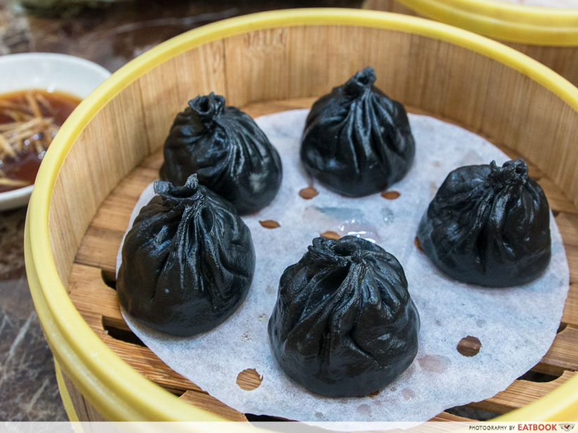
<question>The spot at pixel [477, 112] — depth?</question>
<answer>approx. 388 millimetres</answer>
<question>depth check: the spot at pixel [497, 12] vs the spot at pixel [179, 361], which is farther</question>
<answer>the spot at pixel [497, 12]</answer>
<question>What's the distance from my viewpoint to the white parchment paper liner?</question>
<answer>approx. 329 millimetres</answer>
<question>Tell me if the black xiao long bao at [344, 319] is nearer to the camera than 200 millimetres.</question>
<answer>no</answer>
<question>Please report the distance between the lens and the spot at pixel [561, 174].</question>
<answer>approx. 362 millimetres</answer>
